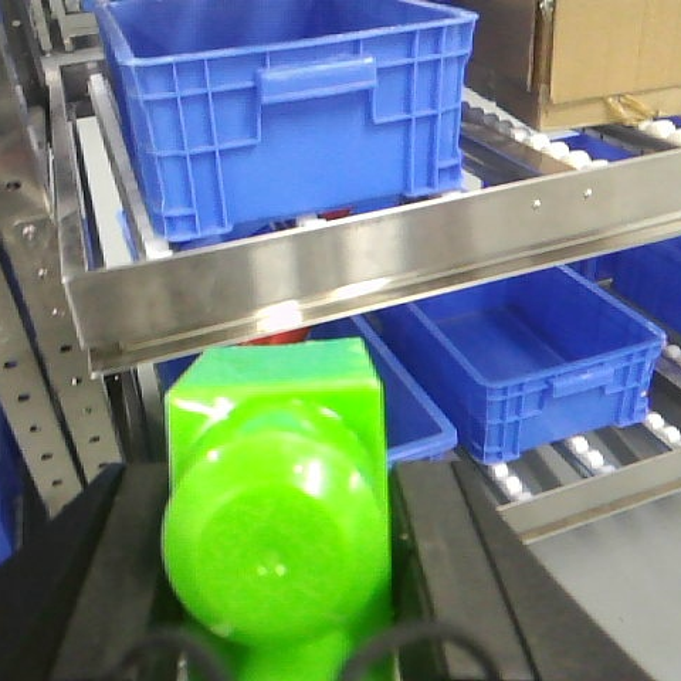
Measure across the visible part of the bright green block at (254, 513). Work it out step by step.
True size: about 2.9 cm
Endpoints: (165, 518), (386, 507)
Apparent size = sqrt((386 - 165)^2 + (518 - 507)^2) = 221 px
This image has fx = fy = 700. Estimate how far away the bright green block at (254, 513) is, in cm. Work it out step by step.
Depth = focal length * true size / apparent size = 700 * 2.9 / 221 = 9.2 cm
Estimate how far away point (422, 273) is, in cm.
67.3
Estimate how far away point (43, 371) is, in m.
0.76
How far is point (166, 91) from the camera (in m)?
0.57
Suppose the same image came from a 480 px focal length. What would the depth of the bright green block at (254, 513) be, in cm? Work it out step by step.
Depth = focal length * true size / apparent size = 480 * 2.9 / 221 = 6.3 cm
